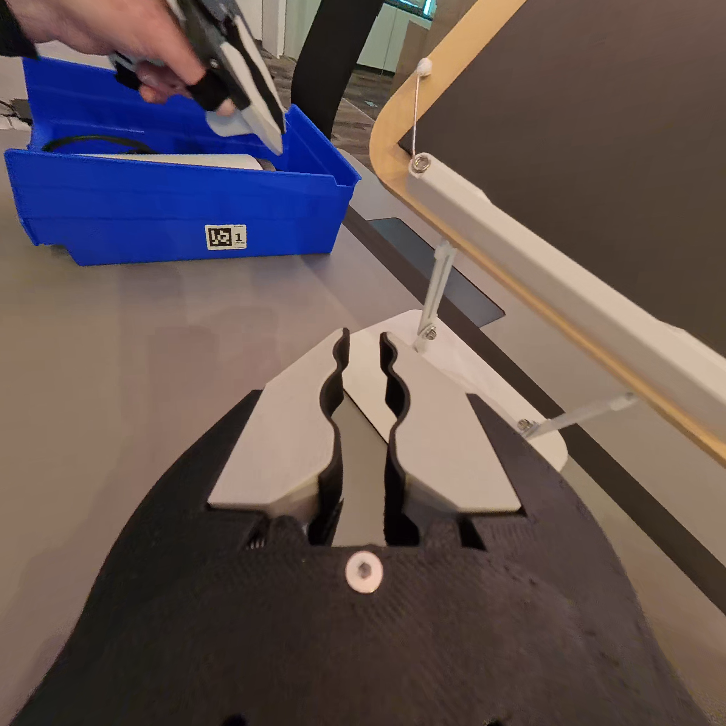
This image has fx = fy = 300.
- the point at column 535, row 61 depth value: 17.6 cm
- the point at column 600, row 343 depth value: 14.4 cm
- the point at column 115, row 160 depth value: 22.9 cm
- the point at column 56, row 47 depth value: 61.1 cm
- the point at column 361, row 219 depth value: 49.3 cm
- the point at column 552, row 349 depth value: 41.1 cm
